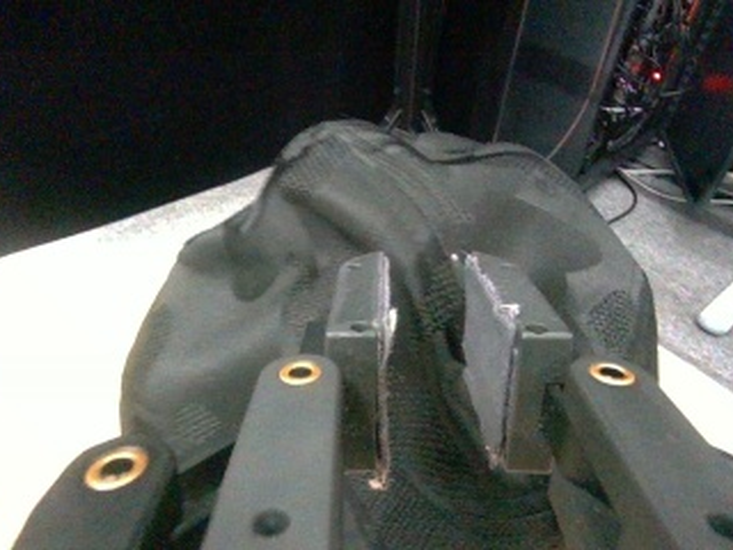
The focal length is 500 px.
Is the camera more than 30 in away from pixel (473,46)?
yes
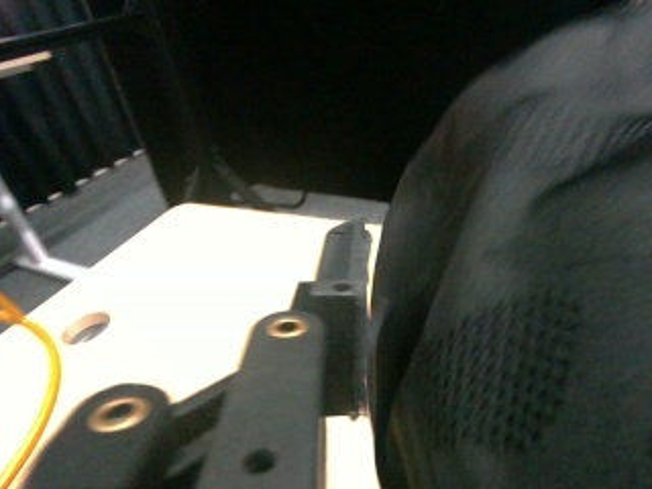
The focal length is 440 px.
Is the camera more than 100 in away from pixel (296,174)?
no
